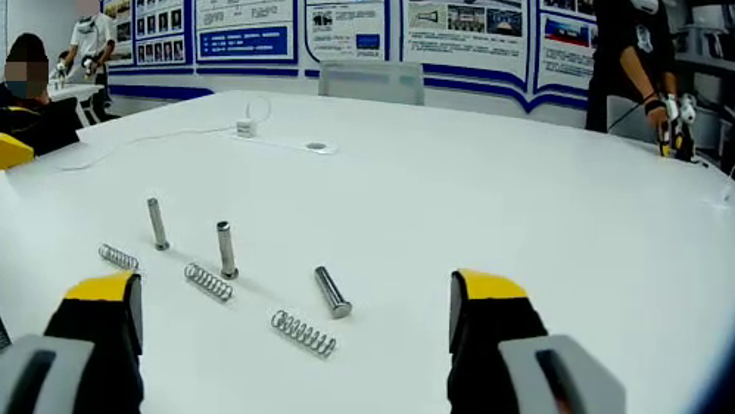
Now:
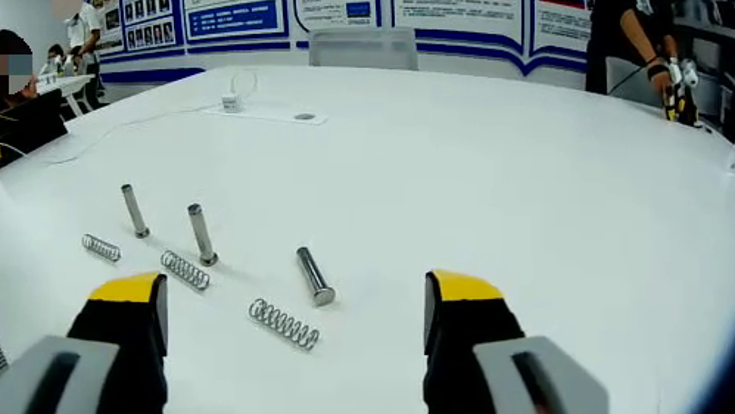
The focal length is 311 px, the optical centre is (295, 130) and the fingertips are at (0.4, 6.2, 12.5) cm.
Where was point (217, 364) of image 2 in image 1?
[240, 368]
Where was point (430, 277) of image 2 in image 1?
[457, 276]
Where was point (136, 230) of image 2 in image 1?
[156, 242]
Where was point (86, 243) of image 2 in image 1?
[102, 253]
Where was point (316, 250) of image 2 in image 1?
[332, 269]
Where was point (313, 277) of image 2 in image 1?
[331, 293]
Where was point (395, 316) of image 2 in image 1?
[408, 328]
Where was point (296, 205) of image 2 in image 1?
[313, 228]
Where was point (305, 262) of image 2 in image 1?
[323, 280]
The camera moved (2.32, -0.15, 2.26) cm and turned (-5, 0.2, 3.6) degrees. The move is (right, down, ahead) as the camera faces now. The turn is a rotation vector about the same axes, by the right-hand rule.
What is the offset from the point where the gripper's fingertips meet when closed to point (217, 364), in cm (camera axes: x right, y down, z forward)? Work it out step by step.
In image 1: (240, 368)
Lens distortion: too large to triangulate
Depth ≈ 15.5 cm
Right of the camera ≈ -5.1 cm
Down from the camera ≈ 15.3 cm
From the fingertips = (right, down, depth) − fingertips = (-5.1, 15.3, 15.5) − (0.4, 6.2, 12.5) = (-5.5, 9.1, 3.0) cm
Between the fingers? no
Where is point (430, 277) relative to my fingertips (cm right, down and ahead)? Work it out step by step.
In image 1: (457, 276)
Lens distortion: too large to triangulate
Depth ≈ 13.7 cm
Right of the camera ≈ 7.0 cm
Down from the camera ≈ 7.6 cm
From the fingertips = (right, down, depth) − fingertips = (7.0, 7.6, 13.7) − (0.4, 6.2, 12.5) = (6.6, 1.4, 1.2) cm
Between the fingers? no
